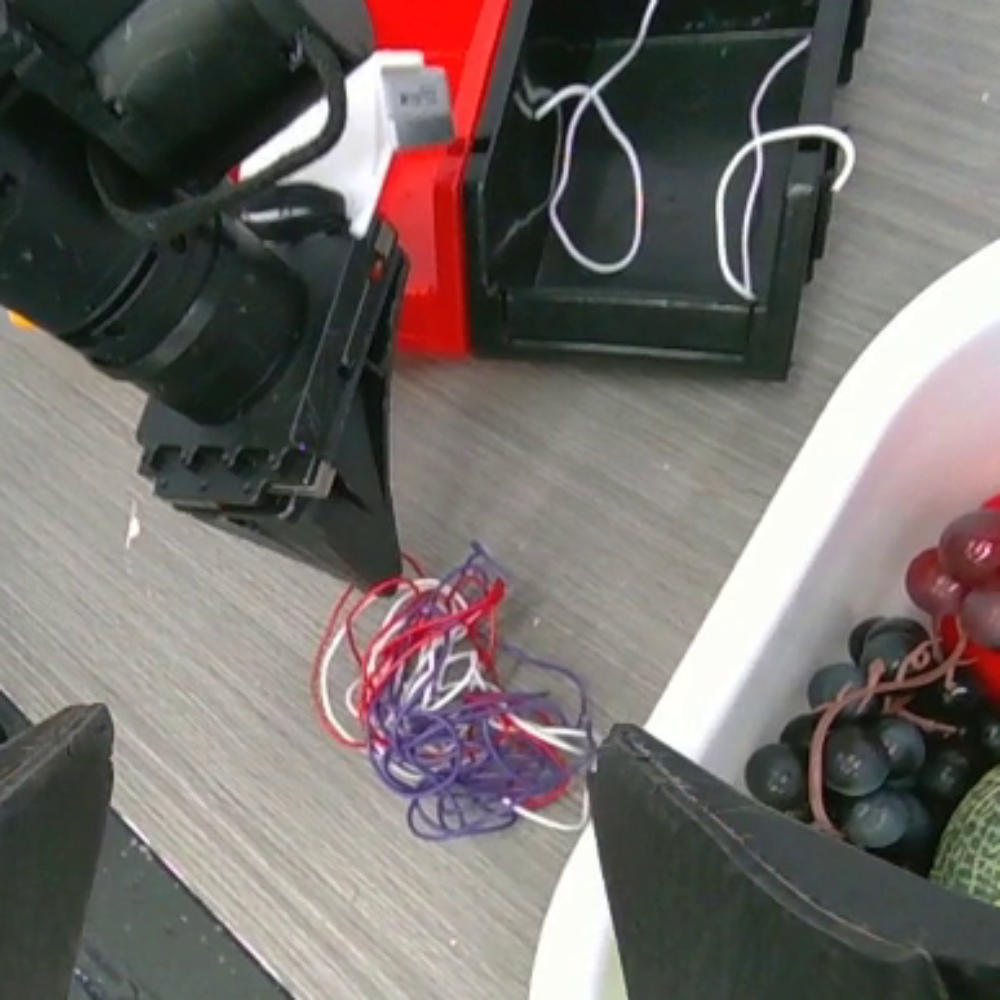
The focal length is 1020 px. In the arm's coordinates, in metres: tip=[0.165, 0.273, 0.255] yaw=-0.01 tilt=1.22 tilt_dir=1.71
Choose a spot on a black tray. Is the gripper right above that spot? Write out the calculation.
Black tray: at (680, 96)
Going straight down, the gripper lands at: (611, 864)
Error right in the picture ~ 0.053 m
Error up in the picture ~ 0.314 m
Picture right, in the arm's axes = (cos(yaw), sin(yaw)) = (cos(-0.01), sin(-0.01)) = (1.000, -0.010)
Picture up, in the arm's axes = (-sin(yaw), cos(yaw)) = (0.010, 1.000)
Move = error right * picture right + error up * picture up = 0.053 * (1.000, -0.010) + 0.314 * (0.010, 1.000) = (0.056, 0.313) m
Goal = tip + move = (0.165, 0.273) + (0.056, 0.313) = (0.221, 0.586) m
Length of the move = sqrt(0.056**2 + 0.313**2) = 0.318 m
Lined up (within 0.02 m)? 0.318 >= 0.02, so no
